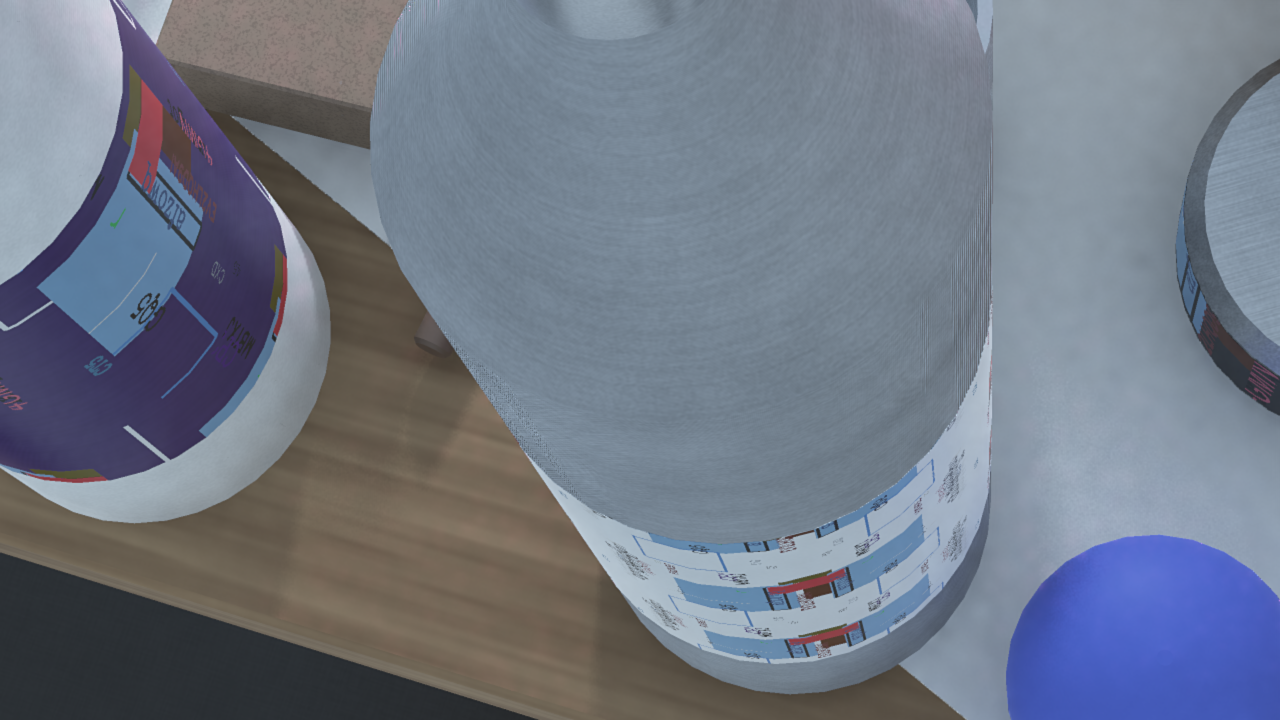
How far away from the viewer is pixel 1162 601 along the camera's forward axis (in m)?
0.510

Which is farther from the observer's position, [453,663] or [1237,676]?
[453,663]

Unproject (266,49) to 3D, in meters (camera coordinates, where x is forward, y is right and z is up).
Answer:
(0.601, -0.086, 0.072)

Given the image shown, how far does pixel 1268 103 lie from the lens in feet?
1.840

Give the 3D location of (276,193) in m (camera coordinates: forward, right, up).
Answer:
(0.625, -0.088, 0.040)

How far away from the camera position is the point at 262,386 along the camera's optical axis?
57.4 centimetres

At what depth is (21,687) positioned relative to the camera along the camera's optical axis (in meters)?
1.370

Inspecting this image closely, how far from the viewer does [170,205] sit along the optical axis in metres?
0.495

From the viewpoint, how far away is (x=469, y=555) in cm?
59.4

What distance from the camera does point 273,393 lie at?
58.2 centimetres

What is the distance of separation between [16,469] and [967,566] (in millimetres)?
207

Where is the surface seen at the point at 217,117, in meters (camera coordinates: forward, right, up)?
(0.633, -0.103, 0.059)

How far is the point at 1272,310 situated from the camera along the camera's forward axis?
548mm

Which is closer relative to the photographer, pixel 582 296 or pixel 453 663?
pixel 582 296

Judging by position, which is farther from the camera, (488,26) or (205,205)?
(205,205)

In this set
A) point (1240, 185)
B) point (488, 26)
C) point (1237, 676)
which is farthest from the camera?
point (1240, 185)

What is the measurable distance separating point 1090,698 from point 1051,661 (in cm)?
1.2

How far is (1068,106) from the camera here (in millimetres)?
604

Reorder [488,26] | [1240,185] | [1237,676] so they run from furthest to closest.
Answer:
[1240,185], [1237,676], [488,26]

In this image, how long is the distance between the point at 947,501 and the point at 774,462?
0.100m

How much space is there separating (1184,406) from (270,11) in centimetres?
22.8

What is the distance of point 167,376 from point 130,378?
0.012 meters

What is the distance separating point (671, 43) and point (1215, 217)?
27.8cm
